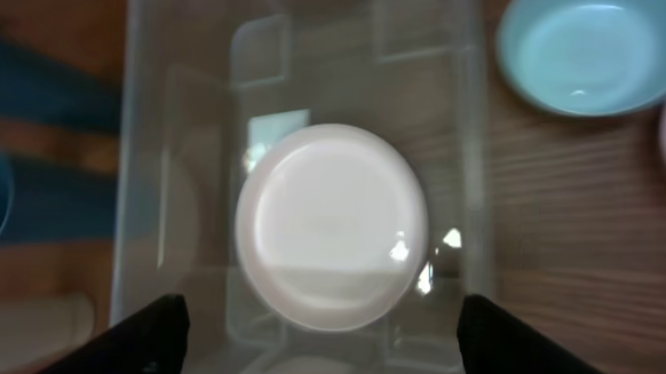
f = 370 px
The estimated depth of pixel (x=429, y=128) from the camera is 344 millimetres.
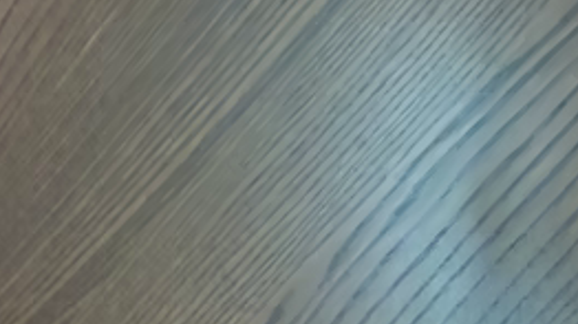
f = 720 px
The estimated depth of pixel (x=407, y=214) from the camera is 344 millimetres.
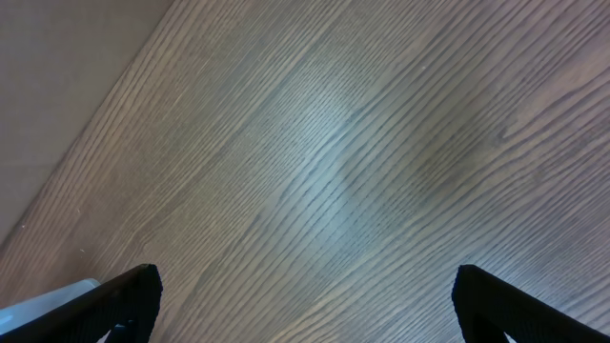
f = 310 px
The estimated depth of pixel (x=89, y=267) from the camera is 439 millimetres.
